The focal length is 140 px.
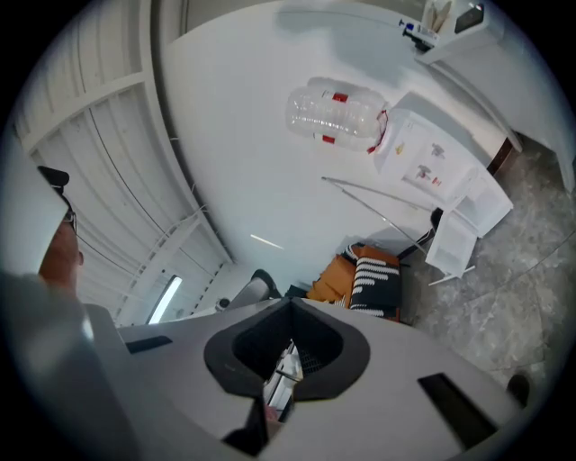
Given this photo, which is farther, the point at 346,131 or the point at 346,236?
the point at 346,236

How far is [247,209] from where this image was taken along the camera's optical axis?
5.150 ft

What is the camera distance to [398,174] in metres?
0.455

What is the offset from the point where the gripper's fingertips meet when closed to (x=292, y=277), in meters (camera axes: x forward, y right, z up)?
(2.718, 0.041, -0.914)

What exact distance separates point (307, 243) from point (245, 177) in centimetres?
100.9

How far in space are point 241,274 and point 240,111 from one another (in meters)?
3.365

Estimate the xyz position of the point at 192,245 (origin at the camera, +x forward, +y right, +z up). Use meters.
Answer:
(2.154, -1.785, -0.232)

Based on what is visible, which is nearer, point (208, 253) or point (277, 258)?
point (277, 258)

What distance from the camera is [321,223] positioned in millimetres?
1284

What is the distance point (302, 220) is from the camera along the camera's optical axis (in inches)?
53.16

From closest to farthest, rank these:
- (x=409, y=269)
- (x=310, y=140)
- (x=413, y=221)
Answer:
(x=310, y=140)
(x=413, y=221)
(x=409, y=269)

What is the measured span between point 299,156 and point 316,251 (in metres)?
1.167

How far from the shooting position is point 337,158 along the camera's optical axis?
77.0cm

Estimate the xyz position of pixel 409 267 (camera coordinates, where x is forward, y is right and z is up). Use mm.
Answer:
(1037, 1133, -337)

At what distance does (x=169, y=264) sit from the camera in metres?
1.745

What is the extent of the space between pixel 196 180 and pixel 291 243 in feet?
4.982

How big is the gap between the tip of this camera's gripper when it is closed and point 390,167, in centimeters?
62.7

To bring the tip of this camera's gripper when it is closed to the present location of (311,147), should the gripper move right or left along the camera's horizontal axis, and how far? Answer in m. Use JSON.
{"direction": "right", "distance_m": 0.143}

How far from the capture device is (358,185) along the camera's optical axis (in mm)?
853

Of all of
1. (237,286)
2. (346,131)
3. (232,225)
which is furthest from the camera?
(237,286)

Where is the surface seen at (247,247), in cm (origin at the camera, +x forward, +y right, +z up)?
(249.5, -82.0, -27.6)

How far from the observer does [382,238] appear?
110.3cm

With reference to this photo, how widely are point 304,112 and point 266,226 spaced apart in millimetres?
1347

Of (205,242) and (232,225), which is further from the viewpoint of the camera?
(205,242)

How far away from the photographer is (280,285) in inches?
121.64

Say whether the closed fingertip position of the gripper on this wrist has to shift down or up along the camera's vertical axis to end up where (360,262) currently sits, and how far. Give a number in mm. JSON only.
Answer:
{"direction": "down", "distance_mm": 197}

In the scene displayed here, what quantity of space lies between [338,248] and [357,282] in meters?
0.569
